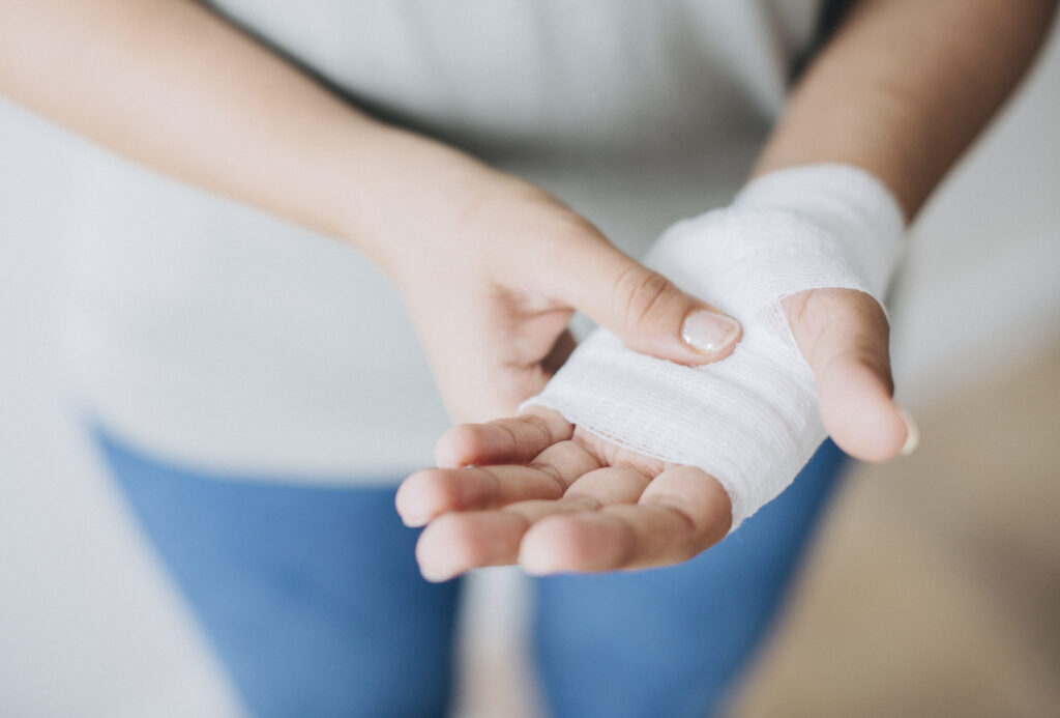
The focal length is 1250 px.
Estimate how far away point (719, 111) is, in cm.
56.2
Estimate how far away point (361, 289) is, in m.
0.569
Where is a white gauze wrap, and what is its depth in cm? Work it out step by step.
Location: (765, 365)
Edge pixels: (645, 454), (864, 171)
Size in pixels = sqrt((864 - 645)**2 + (454 - 171)**2) = 358 px
Physical size ~ 12.4 cm
Distance = focal length * physical size / size in pixels = 1250 * 12.4 / 358 = 43.3 cm
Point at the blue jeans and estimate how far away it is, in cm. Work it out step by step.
Location: (392, 625)
Edge pixels: (175, 577), (768, 625)
Size in pixels = sqrt((768 - 175)**2 + (625 - 577)**2) = 595 px
Physical size ~ 32.7 cm
Distance = focal length * physical size / size in pixels = 1250 * 32.7 / 595 = 68.7 cm
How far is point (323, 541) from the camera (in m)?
0.644
